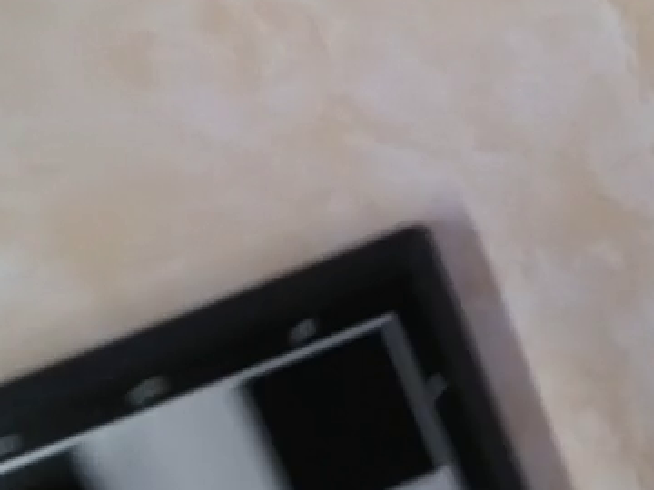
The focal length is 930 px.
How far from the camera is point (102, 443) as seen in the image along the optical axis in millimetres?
173

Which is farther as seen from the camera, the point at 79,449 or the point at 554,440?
the point at 554,440

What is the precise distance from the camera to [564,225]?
196 mm

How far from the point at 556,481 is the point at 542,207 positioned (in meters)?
0.060

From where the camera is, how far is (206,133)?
0.189 m

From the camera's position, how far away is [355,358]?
0.580 feet

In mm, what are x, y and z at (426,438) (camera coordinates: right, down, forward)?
(19, 38, 178)

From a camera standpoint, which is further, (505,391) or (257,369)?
(505,391)

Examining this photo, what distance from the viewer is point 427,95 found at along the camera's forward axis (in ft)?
0.631

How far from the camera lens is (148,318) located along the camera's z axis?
190mm

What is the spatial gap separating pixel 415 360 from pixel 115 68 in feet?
0.279

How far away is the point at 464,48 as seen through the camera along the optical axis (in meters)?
0.193

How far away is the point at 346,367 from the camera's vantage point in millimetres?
177

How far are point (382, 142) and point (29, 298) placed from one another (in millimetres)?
80

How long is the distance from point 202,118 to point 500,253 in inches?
2.70

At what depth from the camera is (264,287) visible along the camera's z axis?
0.177 metres

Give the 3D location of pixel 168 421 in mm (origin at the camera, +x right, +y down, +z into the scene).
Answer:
(-30, 34, 174)

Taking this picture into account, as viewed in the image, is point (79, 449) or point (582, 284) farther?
point (582, 284)

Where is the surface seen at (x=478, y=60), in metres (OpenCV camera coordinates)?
(0.032, -0.039, 0.193)

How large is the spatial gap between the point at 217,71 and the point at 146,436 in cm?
7.5

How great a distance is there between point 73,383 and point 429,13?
10.5 cm
